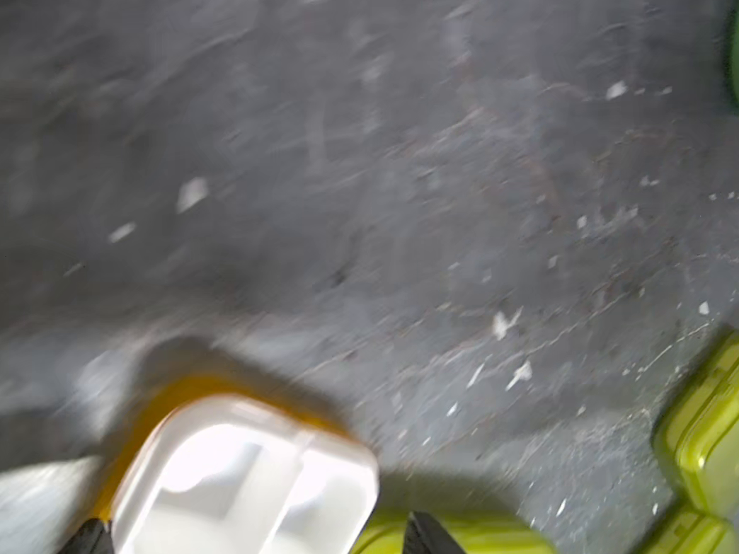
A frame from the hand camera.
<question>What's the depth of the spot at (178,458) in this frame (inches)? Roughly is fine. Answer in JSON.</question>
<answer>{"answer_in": 4}</answer>
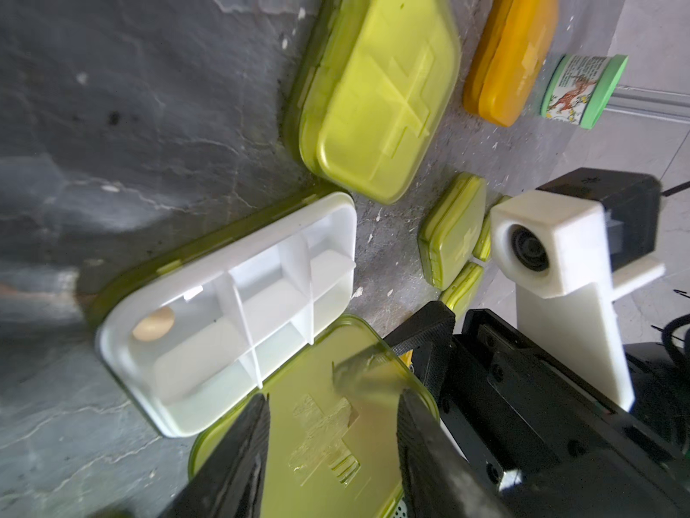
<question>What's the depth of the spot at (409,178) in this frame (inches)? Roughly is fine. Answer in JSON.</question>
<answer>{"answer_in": 5}</answer>
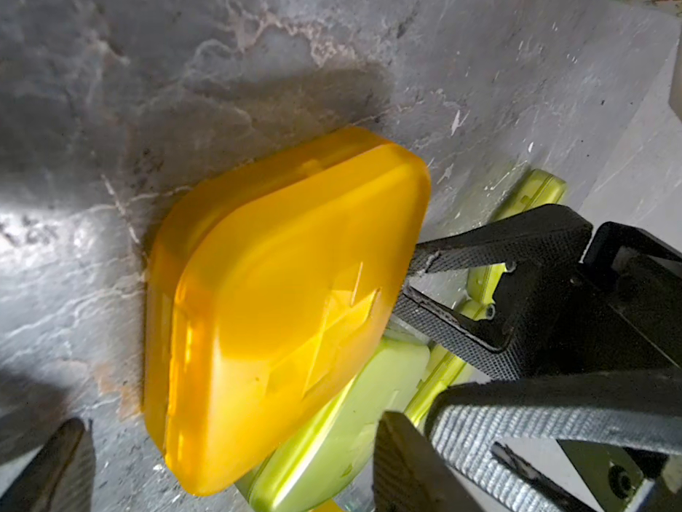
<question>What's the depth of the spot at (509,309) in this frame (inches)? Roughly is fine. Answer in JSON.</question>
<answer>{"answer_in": 8}</answer>
